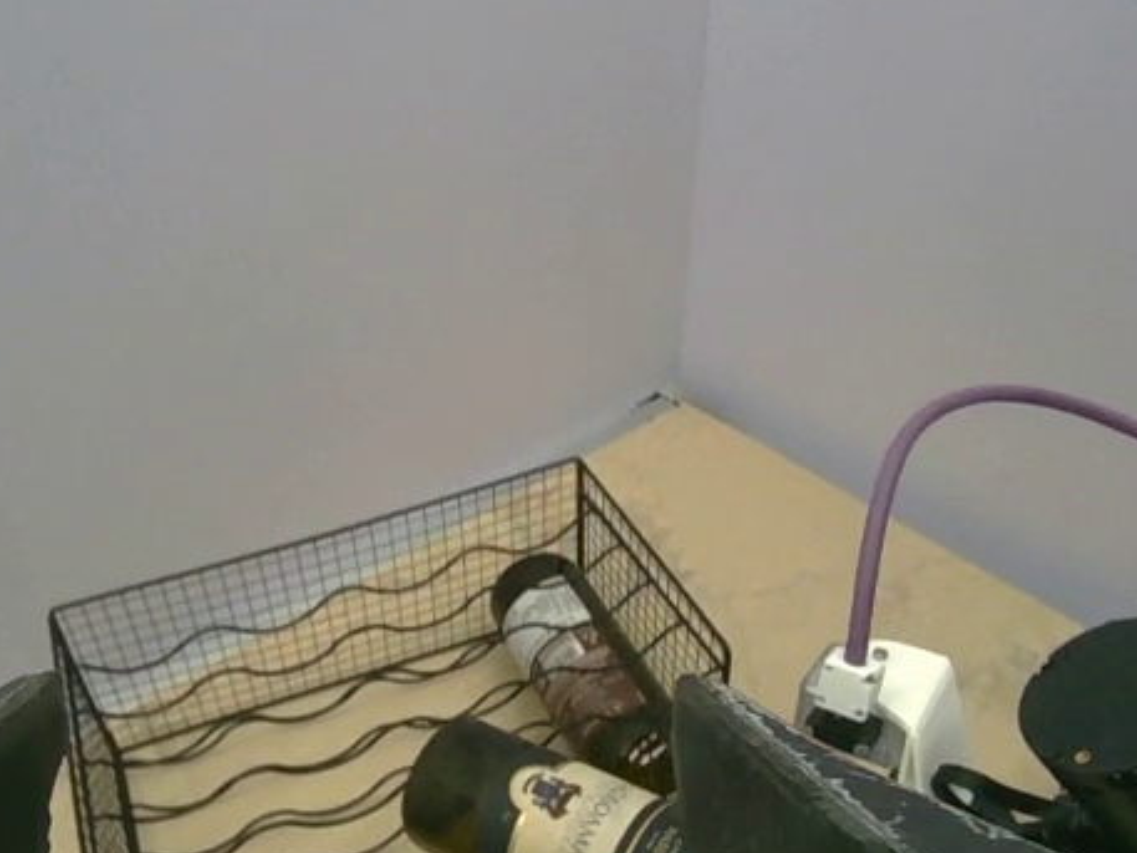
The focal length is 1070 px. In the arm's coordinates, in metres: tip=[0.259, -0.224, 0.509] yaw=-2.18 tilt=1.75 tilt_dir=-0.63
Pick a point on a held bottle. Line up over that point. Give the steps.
Held bottle: at (573, 831)
Spot straight below the gripper: below the picture
Gap right in the picture ≈ 0.055 m
Gap up in the picture ≈ 0.186 m
Picture right, in the arm's axes = (cos(yaw), sin(yaw)) = (cos(-2.18), sin(-2.18)) = (-0.572, -0.820)
Picture up, in the arm's axes = (-sin(yaw), cos(yaw)) = (0.820, -0.572)
Move = gap right * picture right + gap up * picture up = 0.055 * (-0.572, -0.820) + 0.186 * (0.820, -0.572) = (0.121, -0.151) m
Goal = tip + move = (0.259, -0.224) + (0.121, -0.151) = (0.380, -0.375) m
Distance to move = sqrt(0.121^2 + (-0.151)^2) = 0.193 m
Lined up already (within 0.02 m)? 0.193 >= 0.02, so no
